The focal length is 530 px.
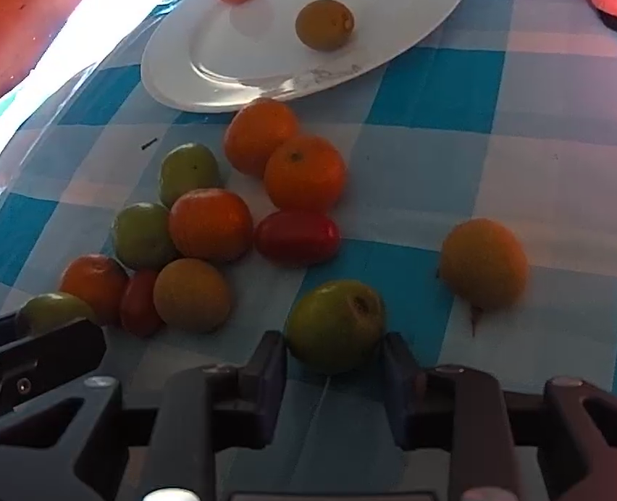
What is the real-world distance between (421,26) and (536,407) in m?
0.202

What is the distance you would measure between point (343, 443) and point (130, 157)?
196 mm

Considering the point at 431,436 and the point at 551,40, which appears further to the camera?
the point at 551,40

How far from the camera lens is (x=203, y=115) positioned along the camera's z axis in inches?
10.98

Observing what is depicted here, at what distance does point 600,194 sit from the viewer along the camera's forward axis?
0.176m

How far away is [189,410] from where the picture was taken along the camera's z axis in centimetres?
8.3

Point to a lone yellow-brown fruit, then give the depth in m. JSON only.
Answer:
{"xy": [484, 264], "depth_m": 0.159}

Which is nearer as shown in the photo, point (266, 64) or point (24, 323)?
point (24, 323)

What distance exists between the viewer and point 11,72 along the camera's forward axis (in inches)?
16.32

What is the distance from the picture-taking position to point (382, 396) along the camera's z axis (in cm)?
16.8

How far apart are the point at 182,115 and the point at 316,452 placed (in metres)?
0.198

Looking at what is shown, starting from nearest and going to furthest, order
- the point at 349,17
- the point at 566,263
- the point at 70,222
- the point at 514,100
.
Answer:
the point at 566,263 < the point at 514,100 < the point at 349,17 < the point at 70,222

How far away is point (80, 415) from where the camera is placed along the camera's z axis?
7.8 centimetres

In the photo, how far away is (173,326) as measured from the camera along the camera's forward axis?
0.647 ft

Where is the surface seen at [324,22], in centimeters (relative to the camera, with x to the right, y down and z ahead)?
(0.7, -11.2, 24.9)

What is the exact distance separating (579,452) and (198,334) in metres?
0.155

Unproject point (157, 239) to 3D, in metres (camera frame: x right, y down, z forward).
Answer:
(-0.061, -0.004, 0.213)

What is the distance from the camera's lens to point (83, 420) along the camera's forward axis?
0.077 meters
